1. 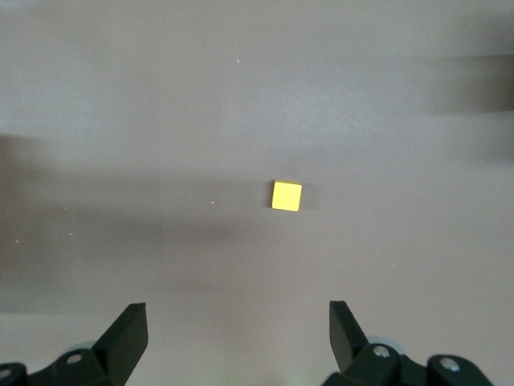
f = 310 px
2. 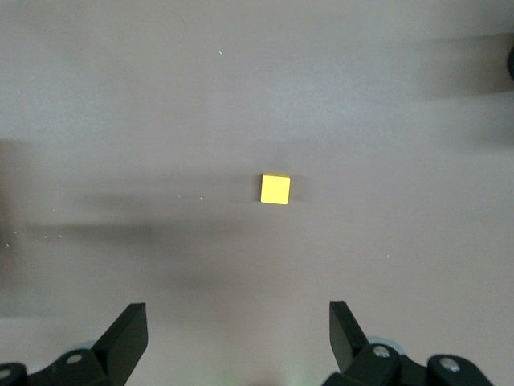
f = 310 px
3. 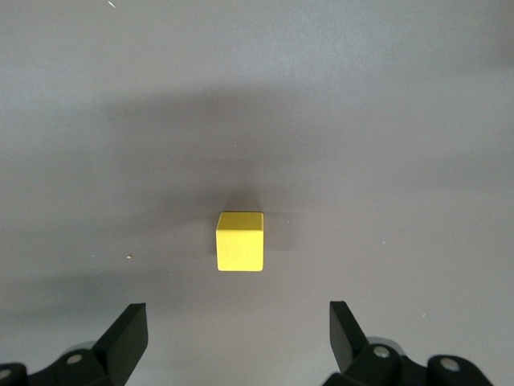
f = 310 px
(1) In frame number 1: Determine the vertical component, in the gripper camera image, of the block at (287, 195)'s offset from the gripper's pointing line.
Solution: up by 0.4in
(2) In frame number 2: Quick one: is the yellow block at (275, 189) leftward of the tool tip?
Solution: no
